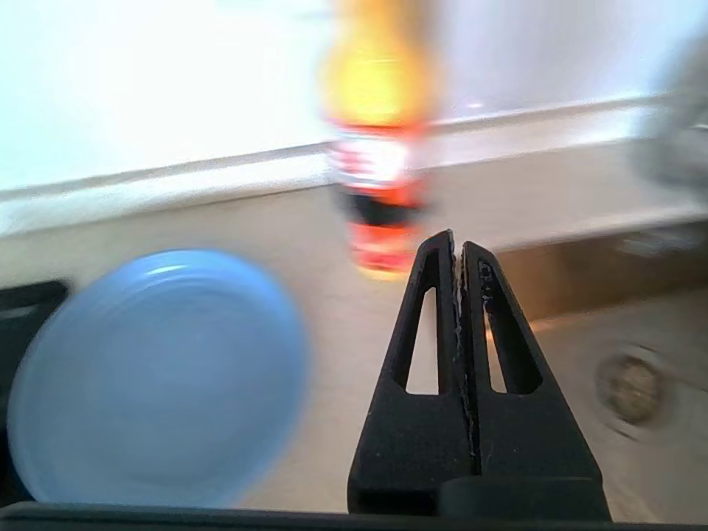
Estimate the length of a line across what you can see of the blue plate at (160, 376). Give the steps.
Actual size ~ 20.3 cm
Opposite edges: (16, 372), (307, 381)
Apparent size = sqrt((307 - 16)**2 + (381 - 372)**2) = 291 px
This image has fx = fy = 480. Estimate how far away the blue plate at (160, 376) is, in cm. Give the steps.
Distance from the camera = focal length * actual size / apparent size = 480 * 20.3 / 291 = 33.5 cm
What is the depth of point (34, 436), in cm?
31.8
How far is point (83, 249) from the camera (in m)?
0.401
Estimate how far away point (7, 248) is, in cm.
40.5
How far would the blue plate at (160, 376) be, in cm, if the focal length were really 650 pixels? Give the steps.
Distance from the camera = focal length * actual size / apparent size = 650 * 20.3 / 291 = 45.3 cm
